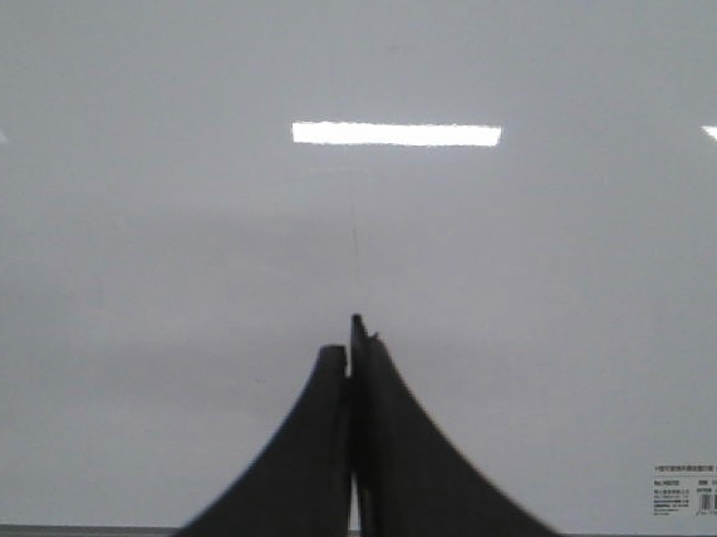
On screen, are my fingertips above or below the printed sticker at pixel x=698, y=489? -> above
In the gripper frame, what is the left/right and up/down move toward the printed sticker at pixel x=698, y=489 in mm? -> 184 right and 179 down
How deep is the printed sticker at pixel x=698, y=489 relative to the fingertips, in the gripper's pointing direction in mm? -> 163
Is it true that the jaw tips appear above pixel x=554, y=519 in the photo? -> yes
